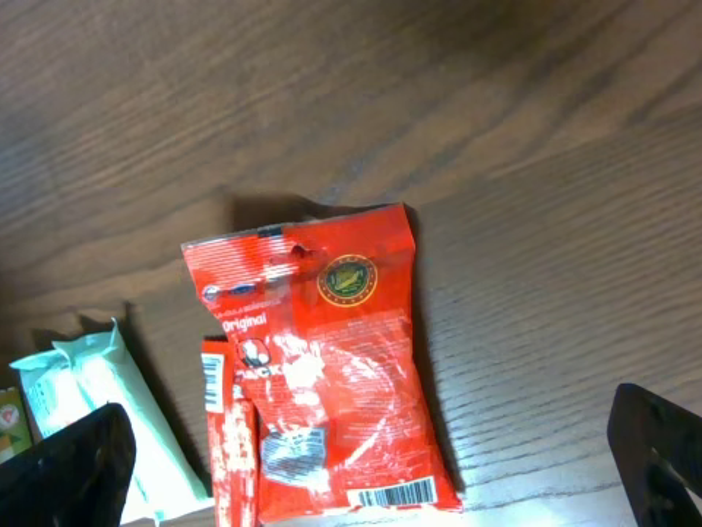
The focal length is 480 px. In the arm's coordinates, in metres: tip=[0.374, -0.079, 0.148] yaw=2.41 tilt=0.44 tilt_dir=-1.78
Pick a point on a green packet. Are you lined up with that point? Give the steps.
Green packet: pixel (81, 375)
Spot straight below the gripper: (428, 314)
Error right in the picture ≈ -0.198 m
Error up in the picture ≈ -0.040 m
Picture right, in the arm's axes = (cos(yaw), sin(yaw)) = (cos(2.41), sin(2.41)) = (-0.744, 0.668)
Picture up, in the arm's axes = (-sin(yaw), cos(yaw)) = (-0.668, -0.744)
Move = error right × picture right + error up × picture up = -0.198 × (-0.744, 0.668) + (-0.040) × (-0.668, -0.744) = (0.174, -0.103) m
Target = tip + move = (0.374, -0.079) + (0.174, -0.103) = (0.548, -0.182) m
Distance to move = √(0.174² + (-0.103)²) = 0.202 m
Lined up (within 0.02 m)? 0.202 ≥ 0.02, so no
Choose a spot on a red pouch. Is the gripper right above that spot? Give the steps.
Red pouch: pixel (231, 410)
Spot straight below the gripper: (428, 314)
Error right in the picture ≈ -0.110 m
Error up in the picture ≈ -0.059 m
Picture right, in the arm's axes = (cos(yaw), sin(yaw)) = (cos(2.41), sin(2.41)) = (-0.744, 0.668)
Picture up, in the arm's axes = (-sin(yaw), cos(yaw)) = (-0.668, -0.744)
Move = error right × picture right + error up × picture up = -0.110 × (-0.744, 0.668) + (-0.059) × (-0.668, -0.744) = (0.121, -0.030) m
Target = tip + move = (0.374, -0.079) + (0.121, -0.030) = (0.495, -0.109) m
Distance to move = √(0.121² + (-0.030)²) = 0.125 m
Lined up (within 0.02 m)? 0.125 ≥ 0.02, so no
